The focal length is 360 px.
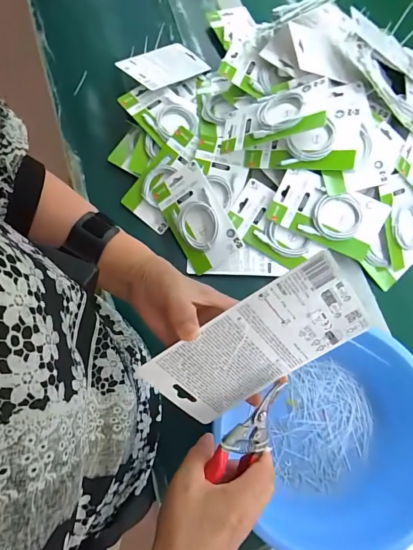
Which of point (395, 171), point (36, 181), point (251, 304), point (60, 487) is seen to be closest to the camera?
point (60, 487)

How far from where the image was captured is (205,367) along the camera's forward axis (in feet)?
0.999

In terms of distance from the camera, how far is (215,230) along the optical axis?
1.999 ft

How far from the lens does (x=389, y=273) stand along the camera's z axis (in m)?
0.657

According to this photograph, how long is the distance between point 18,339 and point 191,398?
179 millimetres

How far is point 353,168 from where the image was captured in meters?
0.589

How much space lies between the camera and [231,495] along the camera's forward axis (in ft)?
0.990

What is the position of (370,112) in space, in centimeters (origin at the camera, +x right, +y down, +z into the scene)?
(29.0, -28.7, 63.1)

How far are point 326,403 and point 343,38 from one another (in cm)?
66.4

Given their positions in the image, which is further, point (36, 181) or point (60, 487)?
point (36, 181)

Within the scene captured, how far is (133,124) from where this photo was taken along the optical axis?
0.704m

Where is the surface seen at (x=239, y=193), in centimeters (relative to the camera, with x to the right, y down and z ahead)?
(5.9, -14.6, 64.0)

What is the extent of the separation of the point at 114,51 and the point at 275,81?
0.446 meters

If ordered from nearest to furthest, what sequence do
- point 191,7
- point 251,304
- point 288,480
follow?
point 251,304
point 288,480
point 191,7

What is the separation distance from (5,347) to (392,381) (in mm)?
581

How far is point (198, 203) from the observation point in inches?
24.10

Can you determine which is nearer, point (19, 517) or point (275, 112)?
point (19, 517)

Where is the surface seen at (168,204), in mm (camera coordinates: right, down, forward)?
(-68, -129, 648)

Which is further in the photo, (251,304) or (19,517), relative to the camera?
(251,304)

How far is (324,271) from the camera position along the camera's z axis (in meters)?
0.266

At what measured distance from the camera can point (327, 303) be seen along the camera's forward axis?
284mm

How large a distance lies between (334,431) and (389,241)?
13.30 inches

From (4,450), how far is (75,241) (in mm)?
207
